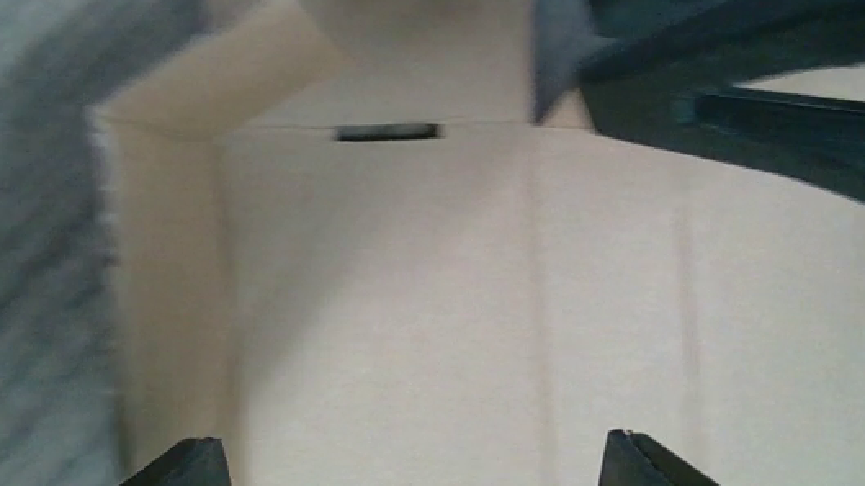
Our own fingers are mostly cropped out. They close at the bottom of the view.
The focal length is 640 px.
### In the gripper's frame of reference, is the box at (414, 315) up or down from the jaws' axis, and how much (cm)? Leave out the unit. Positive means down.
2.3

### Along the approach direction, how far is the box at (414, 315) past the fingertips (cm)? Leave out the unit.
8.3

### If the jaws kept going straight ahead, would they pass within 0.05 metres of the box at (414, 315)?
Yes.

